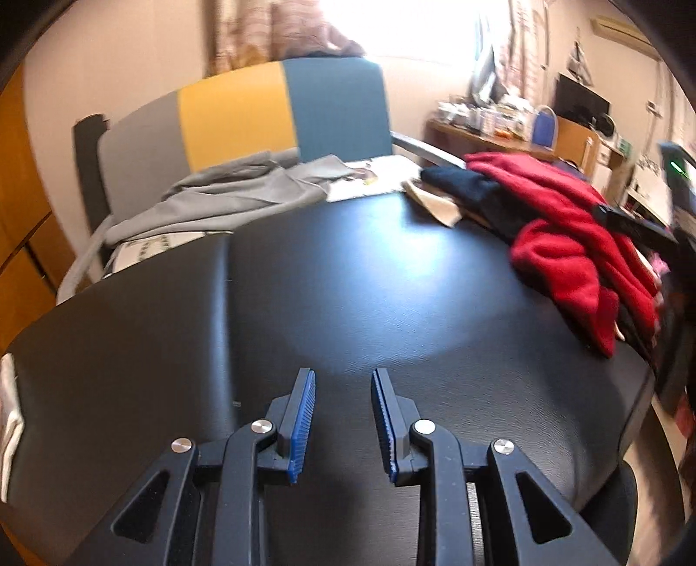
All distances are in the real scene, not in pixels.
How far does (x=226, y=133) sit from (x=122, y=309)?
738 millimetres

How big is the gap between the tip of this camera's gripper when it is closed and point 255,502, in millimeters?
85

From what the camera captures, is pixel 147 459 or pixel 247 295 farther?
pixel 247 295

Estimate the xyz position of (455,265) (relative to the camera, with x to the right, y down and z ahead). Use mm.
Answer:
(149, -46, 330)

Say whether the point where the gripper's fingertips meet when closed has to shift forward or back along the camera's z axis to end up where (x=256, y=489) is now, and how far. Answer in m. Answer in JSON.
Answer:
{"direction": "back", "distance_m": 0.077}

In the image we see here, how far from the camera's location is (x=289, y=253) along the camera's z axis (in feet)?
1.221

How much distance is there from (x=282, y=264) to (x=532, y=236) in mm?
360

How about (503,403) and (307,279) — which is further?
(307,279)

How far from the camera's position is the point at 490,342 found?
0.244 meters

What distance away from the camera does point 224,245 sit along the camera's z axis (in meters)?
0.406

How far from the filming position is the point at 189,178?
74.6cm

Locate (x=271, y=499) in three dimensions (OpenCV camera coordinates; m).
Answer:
(-0.055, 0.154, 0.160)

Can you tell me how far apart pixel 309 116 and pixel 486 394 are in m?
0.990

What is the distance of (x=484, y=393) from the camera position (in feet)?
0.681

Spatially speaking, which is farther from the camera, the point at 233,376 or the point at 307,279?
the point at 307,279

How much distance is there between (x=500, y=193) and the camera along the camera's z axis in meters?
0.373

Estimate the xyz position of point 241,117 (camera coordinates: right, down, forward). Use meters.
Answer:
(-0.356, -0.643, 0.728)

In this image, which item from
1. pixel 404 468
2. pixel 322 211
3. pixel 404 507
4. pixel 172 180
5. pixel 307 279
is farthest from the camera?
pixel 172 180

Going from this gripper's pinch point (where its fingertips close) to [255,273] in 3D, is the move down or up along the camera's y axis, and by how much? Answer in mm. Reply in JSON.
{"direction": "up", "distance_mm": 72}

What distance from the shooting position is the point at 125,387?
0.745 feet

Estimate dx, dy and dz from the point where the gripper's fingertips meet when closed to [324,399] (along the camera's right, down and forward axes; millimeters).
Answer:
(-16, 50, 90)

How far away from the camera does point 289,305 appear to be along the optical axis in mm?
301

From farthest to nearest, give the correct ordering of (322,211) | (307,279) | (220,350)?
1. (322,211)
2. (307,279)
3. (220,350)

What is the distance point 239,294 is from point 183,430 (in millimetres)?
181

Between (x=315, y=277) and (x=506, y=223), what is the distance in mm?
320

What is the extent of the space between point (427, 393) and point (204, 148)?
3.261ft

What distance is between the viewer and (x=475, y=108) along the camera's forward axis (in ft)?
3.568
